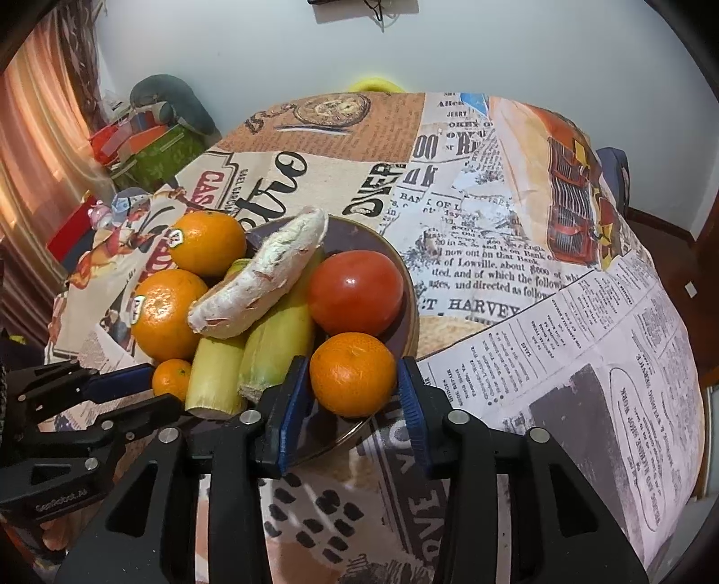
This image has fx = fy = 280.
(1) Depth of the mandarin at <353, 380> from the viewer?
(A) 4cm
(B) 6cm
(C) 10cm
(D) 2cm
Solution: (C)
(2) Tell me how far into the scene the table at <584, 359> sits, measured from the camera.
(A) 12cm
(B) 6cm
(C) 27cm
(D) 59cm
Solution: (A)
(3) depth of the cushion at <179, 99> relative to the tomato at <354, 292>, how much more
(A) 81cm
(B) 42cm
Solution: (A)
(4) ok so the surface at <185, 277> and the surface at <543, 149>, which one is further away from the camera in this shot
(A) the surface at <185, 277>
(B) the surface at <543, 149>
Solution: (B)
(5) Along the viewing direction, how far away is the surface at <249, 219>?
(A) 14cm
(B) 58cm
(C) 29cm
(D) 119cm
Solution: (C)
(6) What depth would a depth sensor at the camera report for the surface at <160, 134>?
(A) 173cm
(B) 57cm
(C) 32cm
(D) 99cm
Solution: (D)
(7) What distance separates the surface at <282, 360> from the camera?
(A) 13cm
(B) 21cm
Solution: (A)
